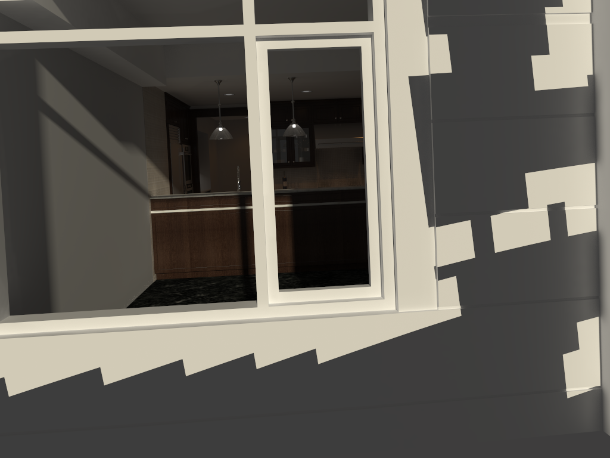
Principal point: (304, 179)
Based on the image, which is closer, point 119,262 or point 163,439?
point 163,439

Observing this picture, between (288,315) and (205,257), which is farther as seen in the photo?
(205,257)

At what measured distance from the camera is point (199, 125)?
10.9 m

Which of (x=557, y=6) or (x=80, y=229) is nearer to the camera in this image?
(x=557, y=6)

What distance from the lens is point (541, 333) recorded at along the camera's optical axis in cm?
307

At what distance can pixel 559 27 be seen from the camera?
301 centimetres

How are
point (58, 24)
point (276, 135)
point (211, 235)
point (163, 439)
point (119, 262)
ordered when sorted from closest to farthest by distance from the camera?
point (163, 439) < point (58, 24) < point (119, 262) < point (211, 235) < point (276, 135)

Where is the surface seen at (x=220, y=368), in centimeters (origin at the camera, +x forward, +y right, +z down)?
(293, -47, 105)

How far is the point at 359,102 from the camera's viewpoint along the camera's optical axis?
9853 millimetres

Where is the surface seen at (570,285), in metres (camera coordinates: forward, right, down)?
(3.07, 1.55, 0.62)

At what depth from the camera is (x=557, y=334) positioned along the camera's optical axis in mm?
3075

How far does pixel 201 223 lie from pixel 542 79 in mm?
4812

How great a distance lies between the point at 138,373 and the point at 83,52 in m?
2.89

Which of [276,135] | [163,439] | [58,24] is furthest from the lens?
[276,135]

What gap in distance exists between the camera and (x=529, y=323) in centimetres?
306

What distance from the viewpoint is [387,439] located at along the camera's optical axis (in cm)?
301

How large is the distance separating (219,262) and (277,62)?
2674mm

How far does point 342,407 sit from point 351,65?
4673mm

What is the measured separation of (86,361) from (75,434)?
0.41 metres

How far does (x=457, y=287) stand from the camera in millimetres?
3010

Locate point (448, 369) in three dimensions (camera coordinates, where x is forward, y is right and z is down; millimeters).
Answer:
(3025, 824, 1093)

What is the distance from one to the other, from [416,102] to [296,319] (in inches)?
55.1

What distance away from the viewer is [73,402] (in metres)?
2.88
